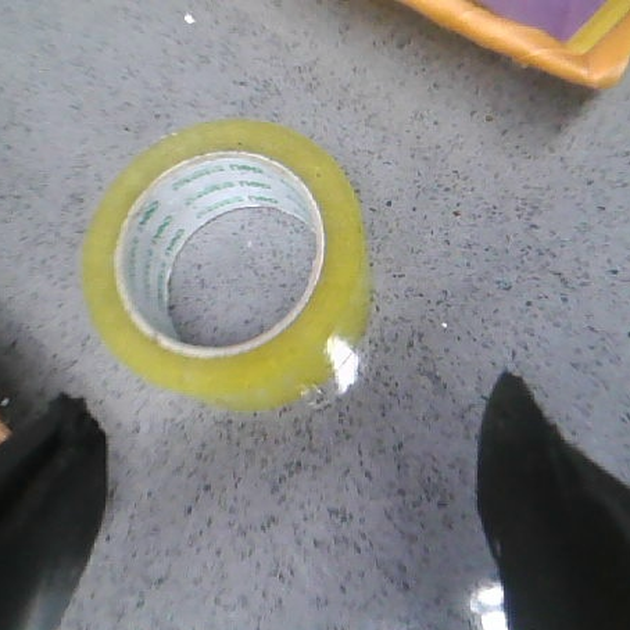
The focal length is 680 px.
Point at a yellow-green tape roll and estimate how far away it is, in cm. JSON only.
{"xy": [211, 169], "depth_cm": 27.8}
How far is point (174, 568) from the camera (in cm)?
27.4
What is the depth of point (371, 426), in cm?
27.6
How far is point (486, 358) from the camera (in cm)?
27.6
